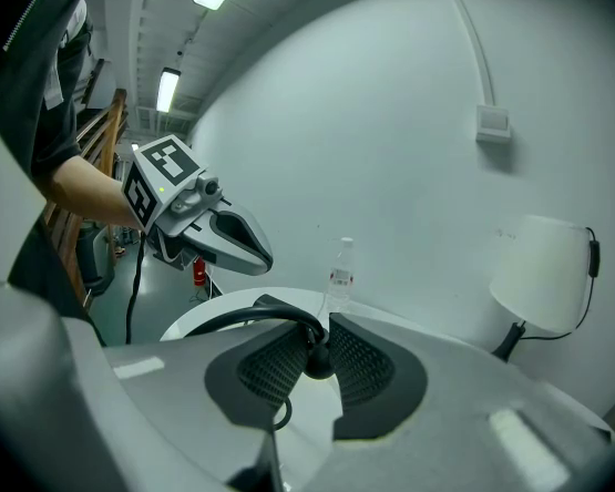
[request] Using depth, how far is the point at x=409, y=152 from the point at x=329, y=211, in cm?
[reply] around 32.2 cm
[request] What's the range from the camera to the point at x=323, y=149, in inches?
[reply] around 22.2 in
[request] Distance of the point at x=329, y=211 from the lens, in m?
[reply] around 0.584 m
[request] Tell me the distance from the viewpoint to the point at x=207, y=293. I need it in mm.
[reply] around 1716 mm
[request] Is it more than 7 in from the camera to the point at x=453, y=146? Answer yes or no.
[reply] yes
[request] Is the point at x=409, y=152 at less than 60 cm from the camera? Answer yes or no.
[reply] yes
